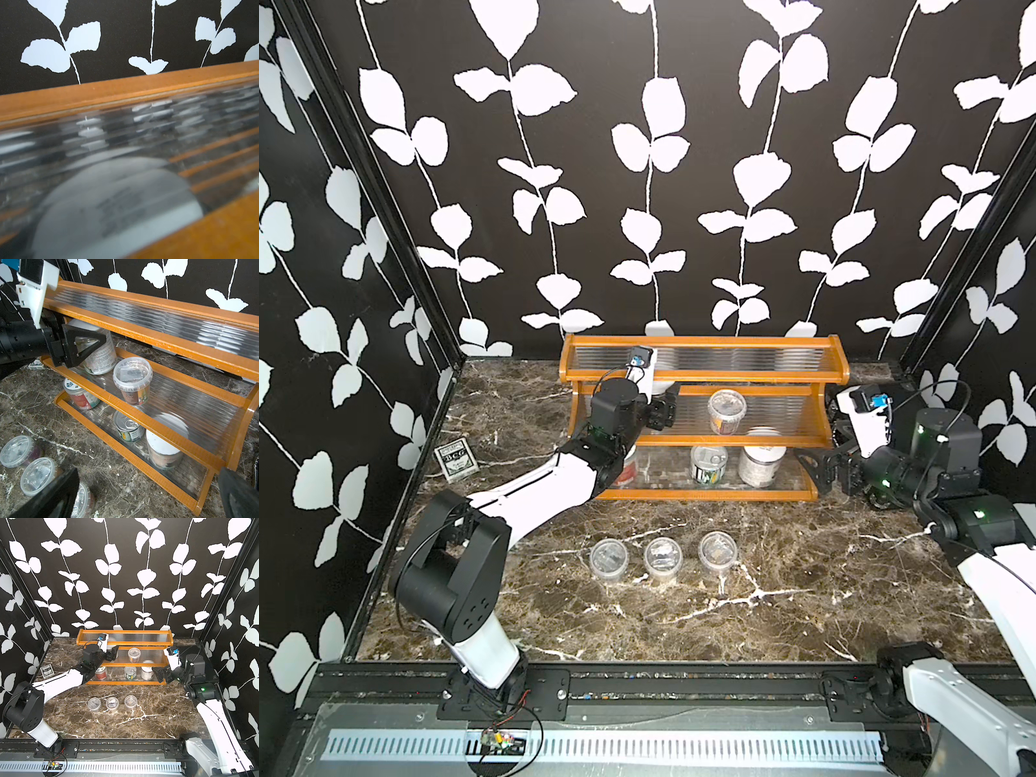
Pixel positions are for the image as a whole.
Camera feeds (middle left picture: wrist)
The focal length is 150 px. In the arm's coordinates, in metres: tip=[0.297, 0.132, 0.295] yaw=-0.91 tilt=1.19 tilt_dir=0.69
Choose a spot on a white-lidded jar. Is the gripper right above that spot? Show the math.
White-lidded jar: at (105, 356)
Where the gripper would land: (156, 513)
Offset right in the image ~ -0.097 m
Offset up in the image ~ 0.240 m
Image right, in the arm's axes = (cos(yaw), sin(yaw)) = (cos(-0.91), sin(-0.91)) = (0.614, -0.790)
Image up, in the arm's axes = (-sin(yaw), cos(yaw)) = (0.790, 0.614)
Move = offset right * image right + offset up * image up = -0.097 * (0.614, -0.790) + 0.240 * (0.790, 0.614) = (0.130, 0.224) m
New position = tip + move = (0.297, 0.132) + (0.130, 0.224) = (0.427, 0.356) m
Length of the move = sqrt(0.130**2 + 0.224**2) = 0.259 m
Lined up (within 0.02 m)? 0.259 >= 0.02, so no
